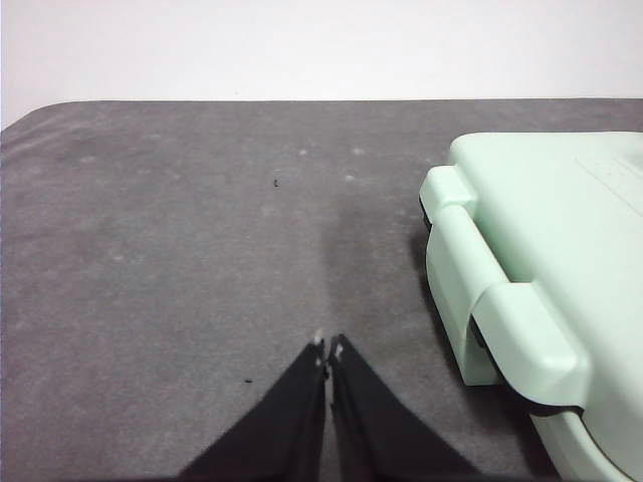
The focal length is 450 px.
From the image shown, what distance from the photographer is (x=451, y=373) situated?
25.6 cm

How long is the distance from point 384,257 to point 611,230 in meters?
0.160

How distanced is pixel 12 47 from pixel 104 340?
55.5cm

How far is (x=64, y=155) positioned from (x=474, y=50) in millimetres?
554

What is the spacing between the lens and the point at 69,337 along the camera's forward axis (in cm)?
27.5

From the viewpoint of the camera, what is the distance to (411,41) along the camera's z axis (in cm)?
64.9

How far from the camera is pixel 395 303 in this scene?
1.001 feet

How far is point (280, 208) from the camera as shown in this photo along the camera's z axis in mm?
411

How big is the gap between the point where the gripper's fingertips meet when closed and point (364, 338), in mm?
159

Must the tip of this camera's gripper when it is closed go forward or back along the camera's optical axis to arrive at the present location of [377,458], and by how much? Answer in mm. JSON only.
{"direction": "back", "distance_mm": 54}

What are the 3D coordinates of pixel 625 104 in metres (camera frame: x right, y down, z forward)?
(0.442, -0.204, 0.683)

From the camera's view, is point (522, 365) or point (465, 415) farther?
point (465, 415)

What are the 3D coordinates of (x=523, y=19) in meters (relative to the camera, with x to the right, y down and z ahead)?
(0.273, -0.311, 0.642)

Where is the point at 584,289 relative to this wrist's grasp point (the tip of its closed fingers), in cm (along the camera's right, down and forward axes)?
(10.2, -1.0, 6.3)

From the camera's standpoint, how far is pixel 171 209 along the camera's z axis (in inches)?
15.99

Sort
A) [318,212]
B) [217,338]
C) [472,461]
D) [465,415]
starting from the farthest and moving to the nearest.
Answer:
[318,212] → [217,338] → [465,415] → [472,461]

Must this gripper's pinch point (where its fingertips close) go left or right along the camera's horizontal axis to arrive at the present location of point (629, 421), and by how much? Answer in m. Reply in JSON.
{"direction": "right", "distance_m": 0.097}

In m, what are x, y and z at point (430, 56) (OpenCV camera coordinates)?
(0.146, -0.267, 0.662)

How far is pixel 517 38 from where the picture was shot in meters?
0.656

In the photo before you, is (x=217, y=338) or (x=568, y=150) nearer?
(x=217, y=338)

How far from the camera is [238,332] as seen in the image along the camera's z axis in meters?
0.281

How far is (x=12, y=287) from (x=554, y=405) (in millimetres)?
334

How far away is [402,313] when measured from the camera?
29.7cm

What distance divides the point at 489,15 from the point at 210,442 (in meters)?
0.648

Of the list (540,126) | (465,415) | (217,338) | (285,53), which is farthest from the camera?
(285,53)

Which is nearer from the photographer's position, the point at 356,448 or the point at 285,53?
the point at 356,448

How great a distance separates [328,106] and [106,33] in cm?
31.2
